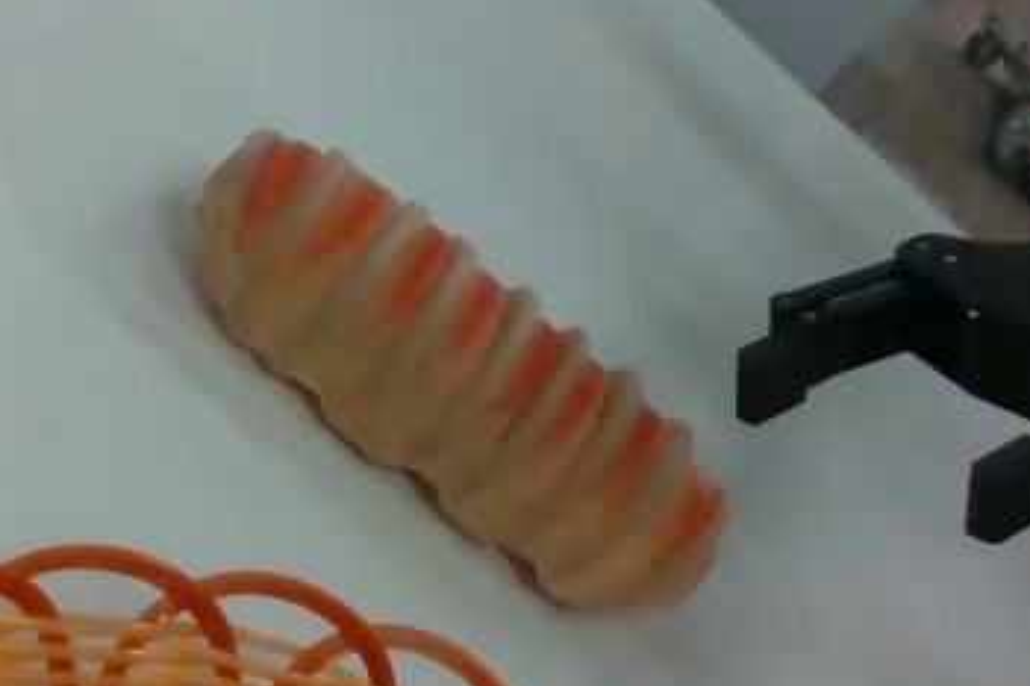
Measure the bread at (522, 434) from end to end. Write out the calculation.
Real size ≈ 13.6 cm
Edge pixels: (204, 186), (703, 575)
Apparent size = √((703 − 204)² + (575 − 186)²) = 633 px
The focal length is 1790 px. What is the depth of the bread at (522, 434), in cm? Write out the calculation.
Depth = focal length × real size ÷ apparent size = 1790 × 13.6 ÷ 633 = 38.5 cm
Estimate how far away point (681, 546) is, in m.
0.38
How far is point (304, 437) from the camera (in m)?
0.38
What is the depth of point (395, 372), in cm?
37.3
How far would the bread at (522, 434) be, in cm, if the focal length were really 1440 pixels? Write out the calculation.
Depth = focal length × real size ÷ apparent size = 1440 × 13.6 ÷ 633 = 30.9 cm
